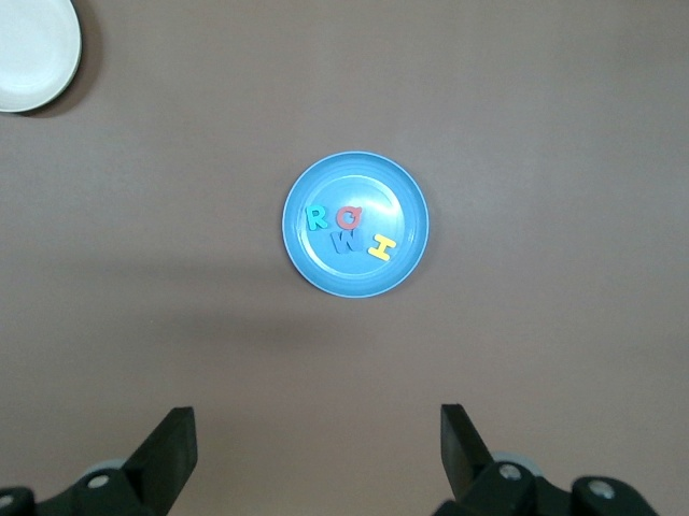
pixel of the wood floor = No wood floor in view.
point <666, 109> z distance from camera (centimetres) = 56
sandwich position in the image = No sandwich in this image.
